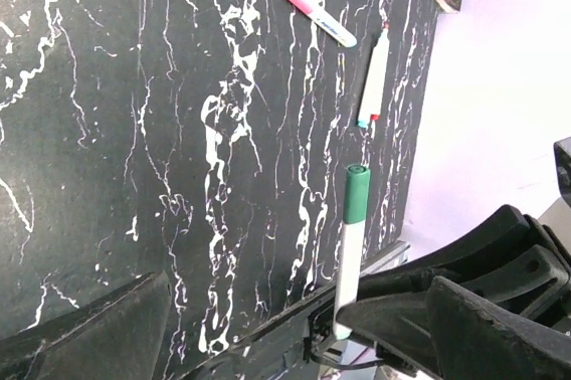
In which direction and by how much should the end effector translate sideways to align with the pen near (357, 182)?
(A) 3.0 cm right (B) 3.0 cm left
(A)
find the forward offset of the pen near (357, 182) from the fingertips along the gripper's pointing direction
(A) 7.5 cm (B) 14.8 cm
(A)
